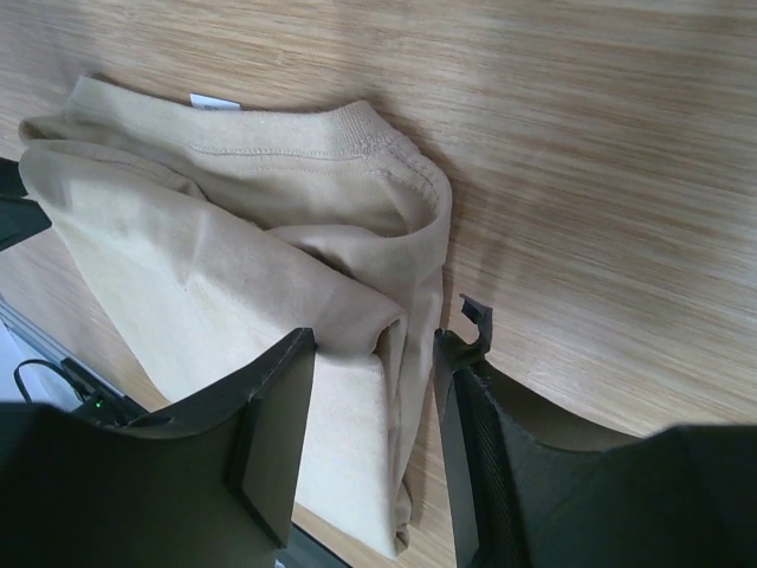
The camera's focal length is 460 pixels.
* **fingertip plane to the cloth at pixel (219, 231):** 5.1 centimetres
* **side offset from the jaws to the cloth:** left 6.1 centimetres
